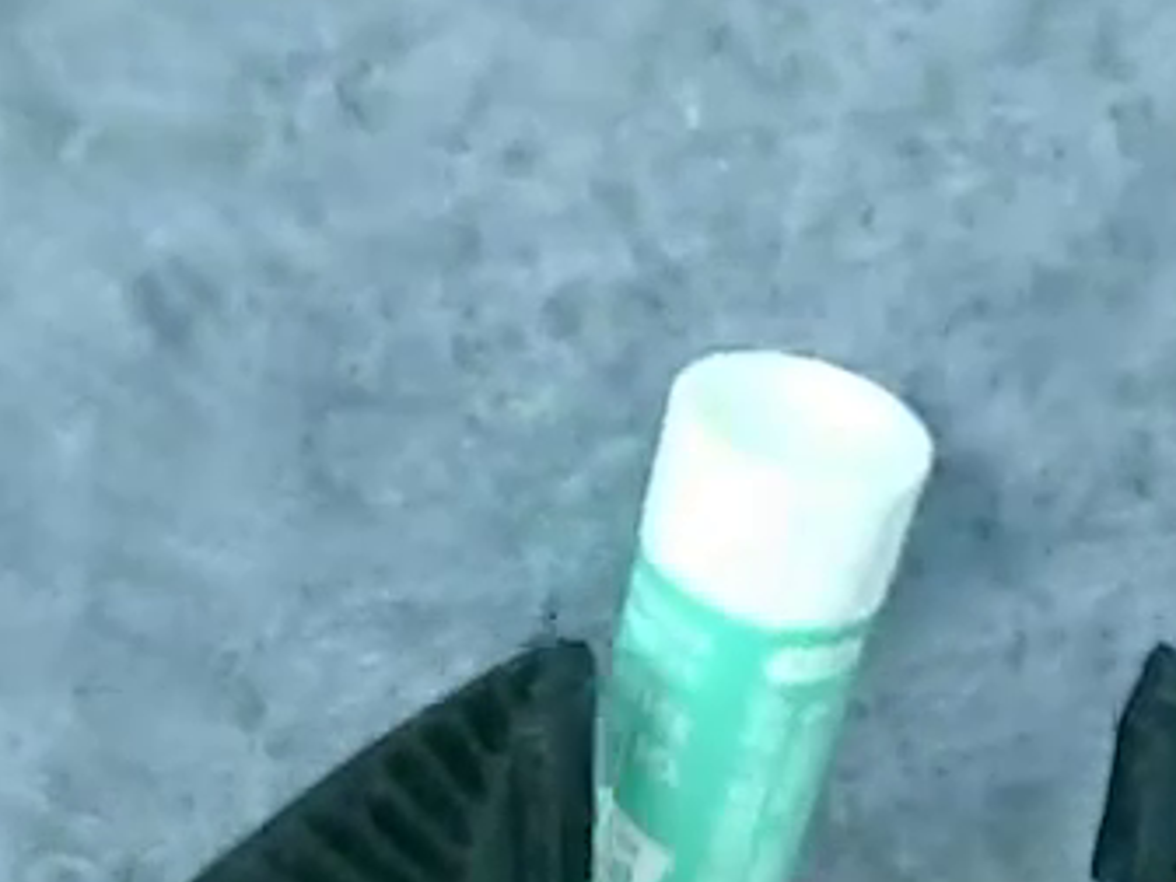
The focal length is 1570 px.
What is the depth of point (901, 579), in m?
0.133
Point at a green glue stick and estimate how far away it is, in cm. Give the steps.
Location: (722, 750)
Edges: (592, 759), (805, 828)
Size in the image = √((805 − 592)² + (828 − 759)²) = 224 px
Real size ≈ 1.8 cm
Depth = focal length × real size / size in the image = 1570 × 1.8 / 224 = 12.6 cm
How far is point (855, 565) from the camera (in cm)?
11.2
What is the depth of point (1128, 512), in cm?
13.0
